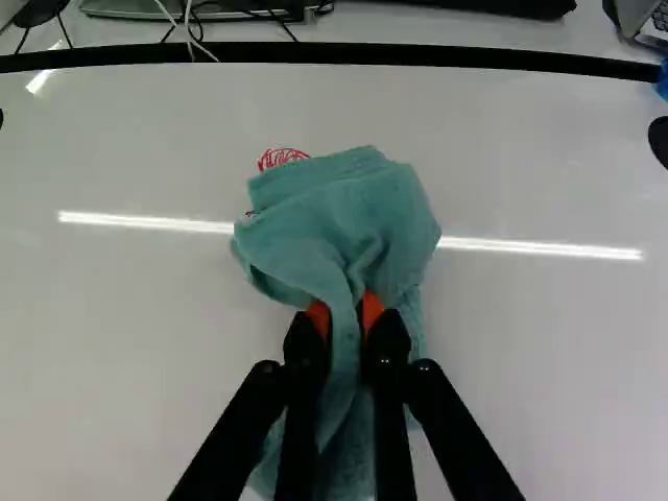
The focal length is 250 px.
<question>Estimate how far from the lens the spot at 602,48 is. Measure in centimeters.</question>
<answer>29.1 centimeters</answer>
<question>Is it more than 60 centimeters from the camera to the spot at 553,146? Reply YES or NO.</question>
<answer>NO</answer>
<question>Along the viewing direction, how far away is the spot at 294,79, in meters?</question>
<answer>0.282 meters</answer>
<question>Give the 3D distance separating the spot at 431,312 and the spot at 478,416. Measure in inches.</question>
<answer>3.3 inches</answer>
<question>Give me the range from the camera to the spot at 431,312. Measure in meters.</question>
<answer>0.212 meters</answer>
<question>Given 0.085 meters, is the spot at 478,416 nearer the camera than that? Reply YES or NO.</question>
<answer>NO</answer>
